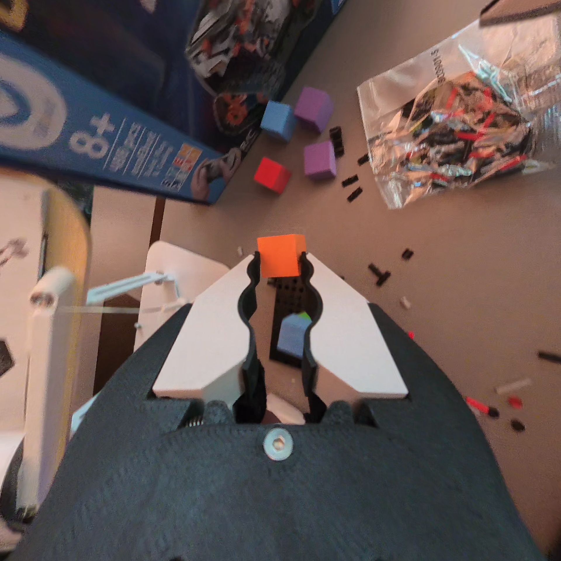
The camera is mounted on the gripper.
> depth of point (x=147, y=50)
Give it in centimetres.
14.0 cm.
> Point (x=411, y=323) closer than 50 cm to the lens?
Yes.
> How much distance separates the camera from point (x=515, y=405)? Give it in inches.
7.5 in.
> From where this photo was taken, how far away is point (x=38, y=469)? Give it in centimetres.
18.3 cm.
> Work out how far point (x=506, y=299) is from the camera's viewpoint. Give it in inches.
7.5 in.
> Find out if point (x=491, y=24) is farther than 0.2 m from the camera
No.
